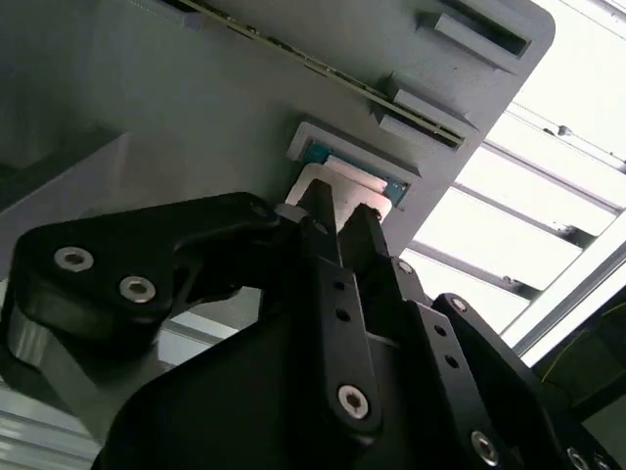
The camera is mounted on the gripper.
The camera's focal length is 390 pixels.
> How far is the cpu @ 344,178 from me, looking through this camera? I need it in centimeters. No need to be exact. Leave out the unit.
16
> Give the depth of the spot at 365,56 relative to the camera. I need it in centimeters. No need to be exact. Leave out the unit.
15
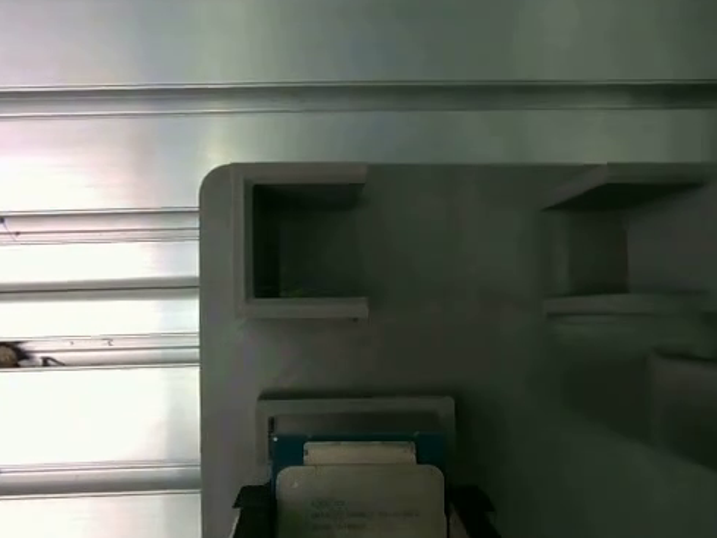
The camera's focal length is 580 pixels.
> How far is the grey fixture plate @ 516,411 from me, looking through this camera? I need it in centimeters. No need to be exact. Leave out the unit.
18
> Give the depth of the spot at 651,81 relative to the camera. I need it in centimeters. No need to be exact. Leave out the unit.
20
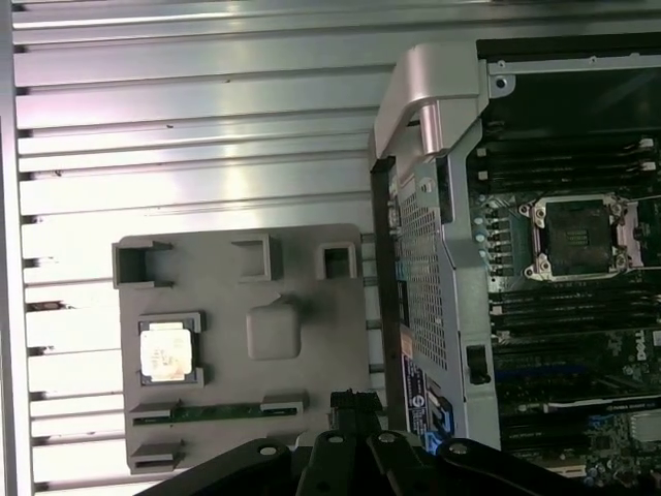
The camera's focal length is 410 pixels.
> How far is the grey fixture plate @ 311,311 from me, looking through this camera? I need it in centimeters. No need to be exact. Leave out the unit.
37
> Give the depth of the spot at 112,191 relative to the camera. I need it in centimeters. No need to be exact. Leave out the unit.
37
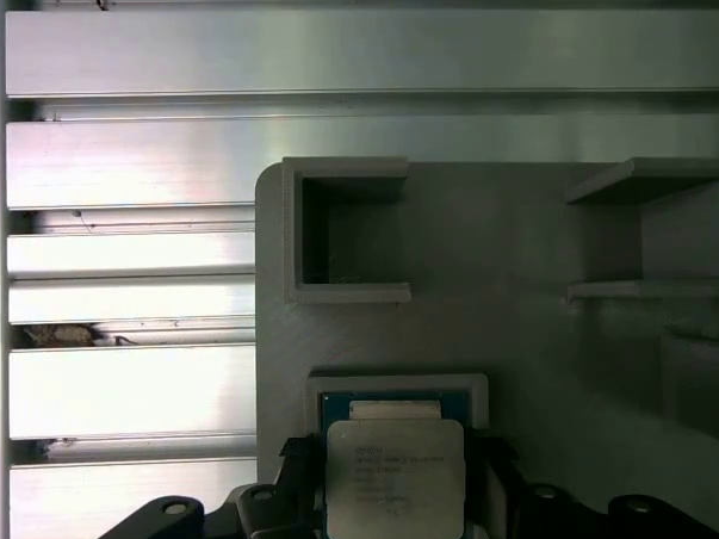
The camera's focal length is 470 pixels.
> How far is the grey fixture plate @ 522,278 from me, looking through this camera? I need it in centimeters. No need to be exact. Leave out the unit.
16
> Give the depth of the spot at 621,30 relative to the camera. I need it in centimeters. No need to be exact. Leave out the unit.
17
